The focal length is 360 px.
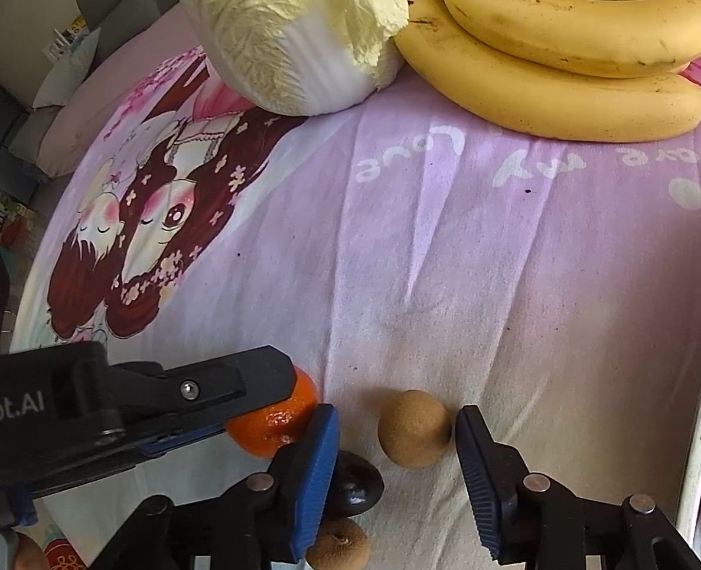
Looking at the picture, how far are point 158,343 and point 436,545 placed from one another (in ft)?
0.61

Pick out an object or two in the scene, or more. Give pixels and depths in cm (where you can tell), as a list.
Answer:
- small brown longan (414, 429): 10.9 cm
- napa cabbage (281, 2)
- dark plum-like fruit (355, 484): 10.9 cm
- cartoon-print bed sheet (446, 256): 14.3 cm

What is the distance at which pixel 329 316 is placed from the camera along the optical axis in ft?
0.51

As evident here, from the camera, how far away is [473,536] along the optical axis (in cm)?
10.0

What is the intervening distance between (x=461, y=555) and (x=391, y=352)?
83mm

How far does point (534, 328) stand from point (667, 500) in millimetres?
86

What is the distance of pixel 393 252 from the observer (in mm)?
153

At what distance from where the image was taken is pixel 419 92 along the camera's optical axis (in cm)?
18.2

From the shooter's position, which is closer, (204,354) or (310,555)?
(310,555)

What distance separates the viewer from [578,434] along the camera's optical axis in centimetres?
9.8

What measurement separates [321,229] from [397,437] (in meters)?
0.10

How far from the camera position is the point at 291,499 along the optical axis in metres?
0.07

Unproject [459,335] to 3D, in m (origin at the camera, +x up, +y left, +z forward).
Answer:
(-0.019, -0.041, 0.130)

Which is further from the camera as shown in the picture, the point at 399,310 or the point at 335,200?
the point at 335,200

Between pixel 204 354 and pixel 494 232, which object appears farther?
pixel 204 354

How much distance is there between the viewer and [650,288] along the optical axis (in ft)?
0.34

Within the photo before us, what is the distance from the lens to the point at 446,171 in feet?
0.52

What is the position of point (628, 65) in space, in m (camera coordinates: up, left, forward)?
(0.098, -0.111, 0.098)
